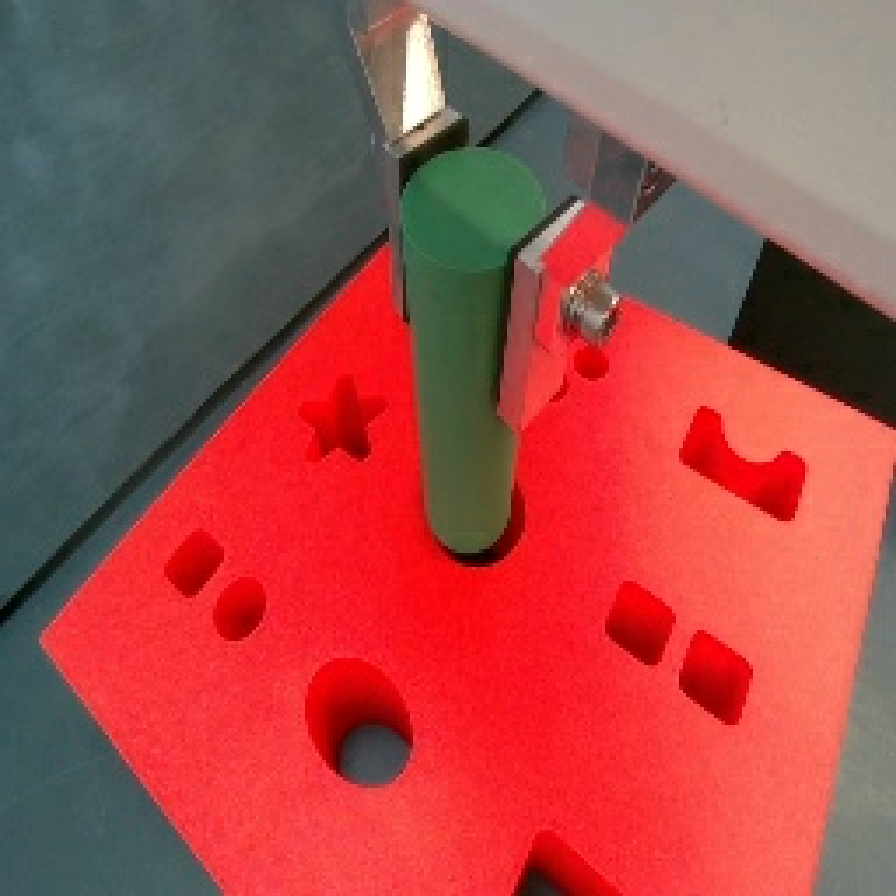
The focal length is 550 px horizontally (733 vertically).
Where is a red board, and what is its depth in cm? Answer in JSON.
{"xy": [250, 495], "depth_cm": 21.3}
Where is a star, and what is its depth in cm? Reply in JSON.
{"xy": [344, 425], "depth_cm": 24.9}
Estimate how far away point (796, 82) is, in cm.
5.5
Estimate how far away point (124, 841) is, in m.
0.203
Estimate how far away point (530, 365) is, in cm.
12.1
